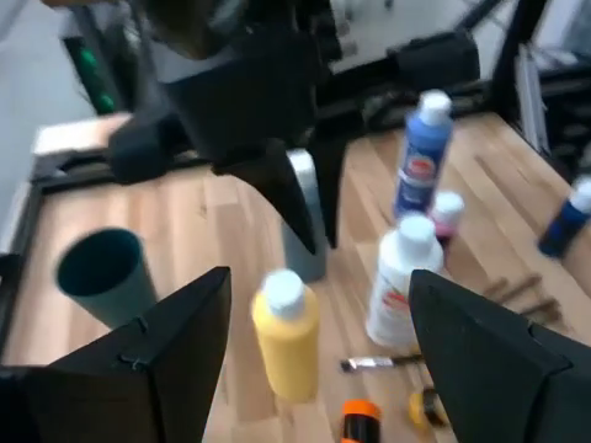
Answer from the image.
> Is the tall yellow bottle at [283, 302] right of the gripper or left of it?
Hmm, left.
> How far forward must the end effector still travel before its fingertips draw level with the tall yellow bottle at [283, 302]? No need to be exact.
14 centimeters in the pointing direction.
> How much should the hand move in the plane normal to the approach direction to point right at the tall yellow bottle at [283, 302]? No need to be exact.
Go 1 centimeter left and 8 centimeters down.
